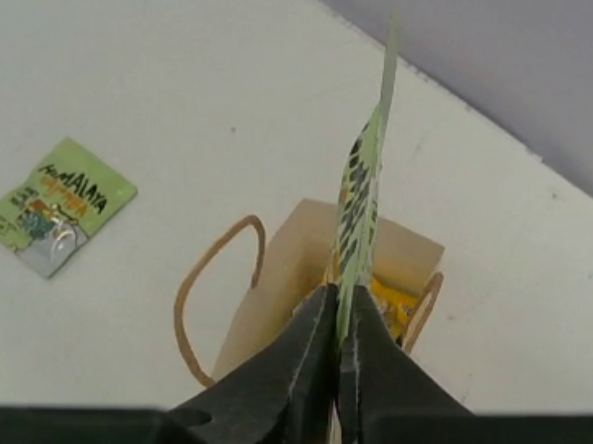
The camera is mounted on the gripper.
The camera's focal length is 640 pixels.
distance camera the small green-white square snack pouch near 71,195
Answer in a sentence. It's about 22.1 inches away.
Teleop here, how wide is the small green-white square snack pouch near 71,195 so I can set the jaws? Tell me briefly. 4.2 inches wide.
